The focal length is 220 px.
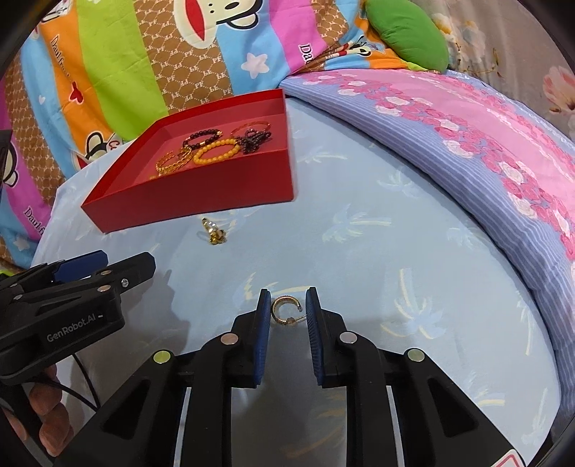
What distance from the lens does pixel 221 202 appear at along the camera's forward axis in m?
0.185

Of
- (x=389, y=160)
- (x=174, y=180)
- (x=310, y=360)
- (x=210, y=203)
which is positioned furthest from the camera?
(x=389, y=160)

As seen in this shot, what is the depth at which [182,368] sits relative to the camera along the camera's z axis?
6.2 cm

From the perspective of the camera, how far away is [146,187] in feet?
0.532

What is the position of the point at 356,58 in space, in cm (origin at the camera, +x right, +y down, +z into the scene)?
(17.8, -48.4, 41.8)

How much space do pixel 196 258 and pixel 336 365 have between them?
0.136m

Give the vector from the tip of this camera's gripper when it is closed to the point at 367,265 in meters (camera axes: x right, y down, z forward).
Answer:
(0.051, -0.020, 0.013)

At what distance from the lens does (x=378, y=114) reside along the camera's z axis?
222 millimetres

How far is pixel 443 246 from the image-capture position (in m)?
0.141

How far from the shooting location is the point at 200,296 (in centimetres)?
14.3

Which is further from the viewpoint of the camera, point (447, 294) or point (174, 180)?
point (174, 180)

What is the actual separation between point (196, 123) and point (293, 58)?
10.27 inches

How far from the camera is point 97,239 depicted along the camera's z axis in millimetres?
204

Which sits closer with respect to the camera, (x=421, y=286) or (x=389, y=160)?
(x=421, y=286)

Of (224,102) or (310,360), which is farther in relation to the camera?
(224,102)

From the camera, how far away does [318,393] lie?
97 millimetres

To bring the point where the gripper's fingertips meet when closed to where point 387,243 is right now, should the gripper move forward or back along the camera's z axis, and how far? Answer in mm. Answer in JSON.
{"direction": "forward", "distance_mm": 22}

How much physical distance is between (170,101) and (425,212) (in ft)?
1.556

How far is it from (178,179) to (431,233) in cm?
20.7

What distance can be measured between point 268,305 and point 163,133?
39.7 centimetres

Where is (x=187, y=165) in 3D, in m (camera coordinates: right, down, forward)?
(-0.137, -0.103, 0.267)

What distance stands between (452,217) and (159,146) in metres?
0.442

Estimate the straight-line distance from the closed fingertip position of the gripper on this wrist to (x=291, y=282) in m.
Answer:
0.016

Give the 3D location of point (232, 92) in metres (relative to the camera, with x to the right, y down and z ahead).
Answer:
(-0.114, -0.303, 0.367)

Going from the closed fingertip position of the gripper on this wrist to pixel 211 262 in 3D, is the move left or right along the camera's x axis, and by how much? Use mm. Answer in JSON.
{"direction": "left", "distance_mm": 59}

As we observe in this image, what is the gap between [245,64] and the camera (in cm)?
33.6

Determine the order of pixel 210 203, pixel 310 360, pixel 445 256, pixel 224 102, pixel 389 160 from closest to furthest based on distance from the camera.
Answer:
pixel 310 360
pixel 445 256
pixel 210 203
pixel 389 160
pixel 224 102
